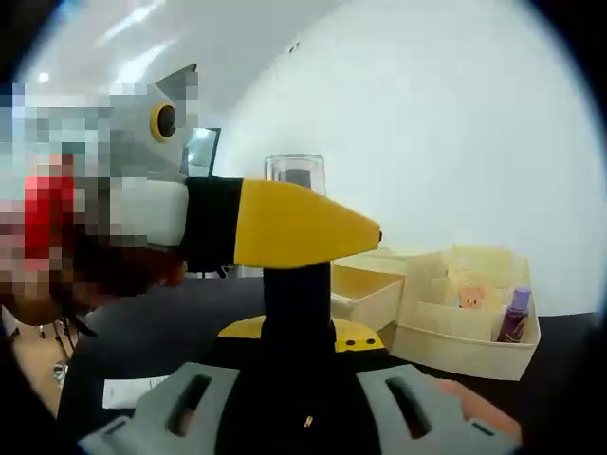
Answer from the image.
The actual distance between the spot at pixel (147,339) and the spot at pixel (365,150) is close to 29.1 inches.
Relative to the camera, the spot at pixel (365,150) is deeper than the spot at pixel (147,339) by 16.7 inches.
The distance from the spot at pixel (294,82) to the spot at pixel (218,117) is 65.3 inches.
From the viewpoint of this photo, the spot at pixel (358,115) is 25.1 inches away.
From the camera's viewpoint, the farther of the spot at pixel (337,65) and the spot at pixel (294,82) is the spot at pixel (294,82).
